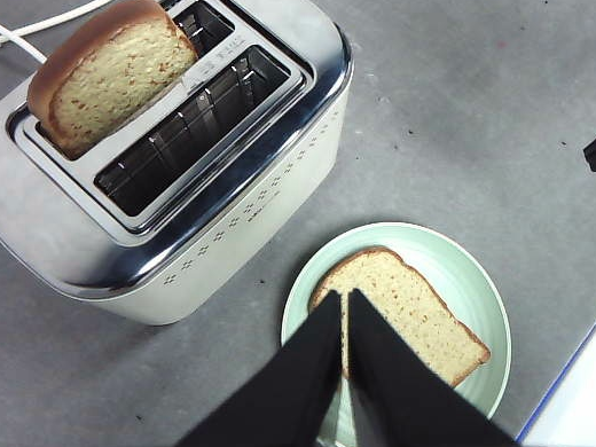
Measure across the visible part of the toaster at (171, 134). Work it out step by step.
Real size ≈ 25.0 cm
Edges: (29, 269), (313, 2)
Apparent size = sqrt((313 - 29)^2 + (269 - 2)^2) = 390 px
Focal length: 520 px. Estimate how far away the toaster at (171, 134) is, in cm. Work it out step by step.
Depth = focal length * real size / apparent size = 520 * 25.0 / 390 = 33.3 cm
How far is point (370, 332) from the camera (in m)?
0.10
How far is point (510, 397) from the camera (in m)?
0.47
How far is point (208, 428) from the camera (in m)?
0.07
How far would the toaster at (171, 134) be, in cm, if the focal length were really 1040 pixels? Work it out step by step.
Depth = focal length * real size / apparent size = 1040 * 25.0 / 390 = 66.7 cm
